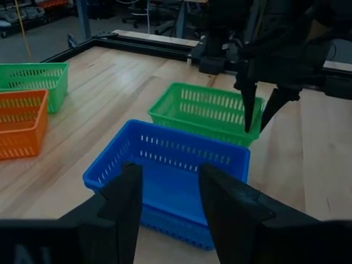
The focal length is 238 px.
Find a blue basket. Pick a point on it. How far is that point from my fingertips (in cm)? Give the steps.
Where the fingertips would meet: at (174, 176), depth ≈ 11.0 cm
Blue basket: at (165, 165), depth ≈ 33.5 cm
Forward = object depth - fingertip depth = 33.5 - 11.0 = 22.5 cm
Right of the fingertips ≈ 0.8 cm
Down from the fingertips ≈ 2.3 cm
Distance = √(forward² + right² + down²) = √(22.5² + 0.8² + 2.3²) = 22.6 cm
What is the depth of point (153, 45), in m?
0.763
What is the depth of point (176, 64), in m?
0.658
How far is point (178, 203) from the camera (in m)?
0.292
